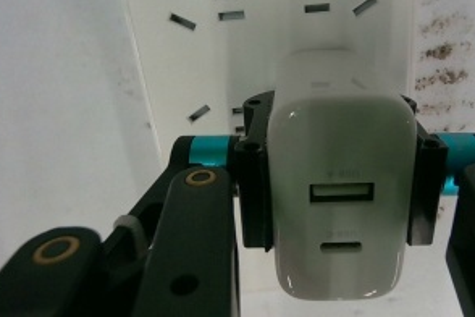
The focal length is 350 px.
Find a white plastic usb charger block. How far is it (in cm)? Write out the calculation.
Position in the image: (341, 123)
Endpoints: (270, 174), (411, 174)
Span in pixels = 411 - 270 = 141 px
Actual span ~ 3.0 cm
Depth = focal length * actual span / span in pixels = 350 * 3.0 / 141 = 7.4 cm
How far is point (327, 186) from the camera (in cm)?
7.7
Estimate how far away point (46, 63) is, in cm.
13.1
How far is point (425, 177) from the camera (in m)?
0.080
